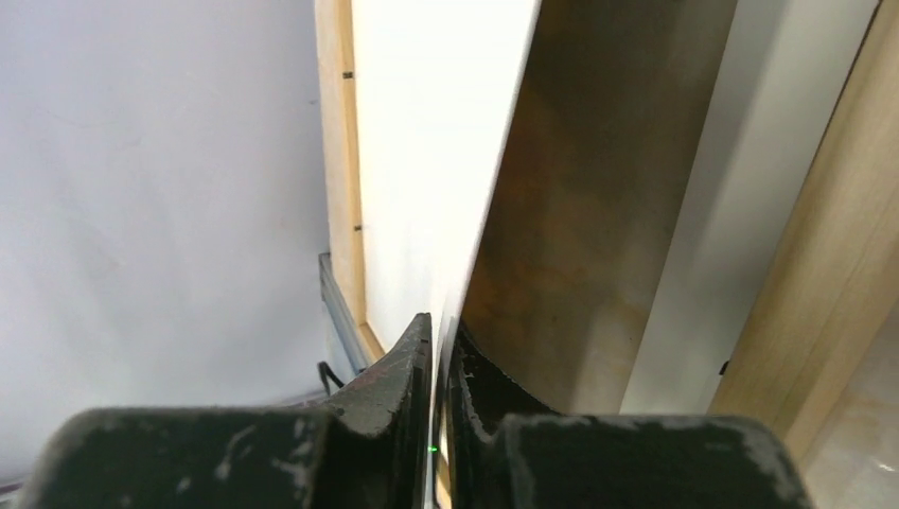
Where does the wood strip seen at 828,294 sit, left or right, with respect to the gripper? Right.
